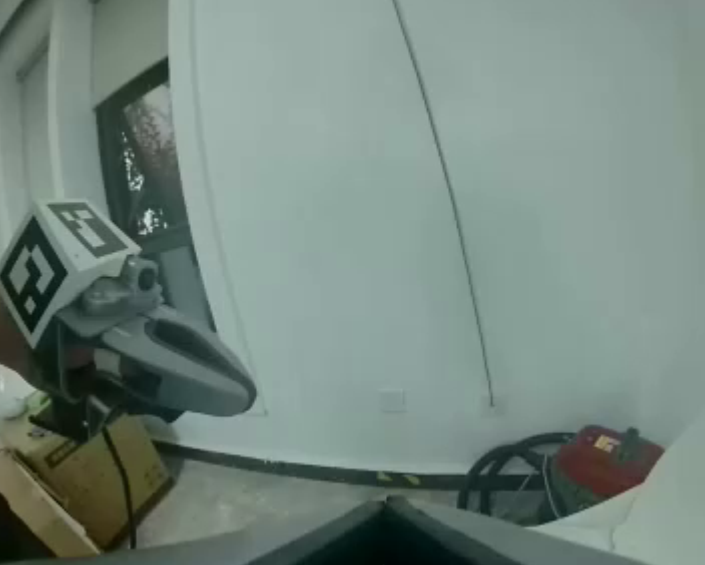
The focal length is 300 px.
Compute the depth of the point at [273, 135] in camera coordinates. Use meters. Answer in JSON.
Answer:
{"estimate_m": 0.904}
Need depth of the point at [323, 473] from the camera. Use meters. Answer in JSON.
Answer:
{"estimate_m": 1.083}
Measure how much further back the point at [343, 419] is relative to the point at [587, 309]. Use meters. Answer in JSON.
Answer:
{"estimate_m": 0.286}
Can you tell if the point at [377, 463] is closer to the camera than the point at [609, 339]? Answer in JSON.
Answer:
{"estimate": false}
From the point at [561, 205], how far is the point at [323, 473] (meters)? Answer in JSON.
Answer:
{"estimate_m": 1.276}
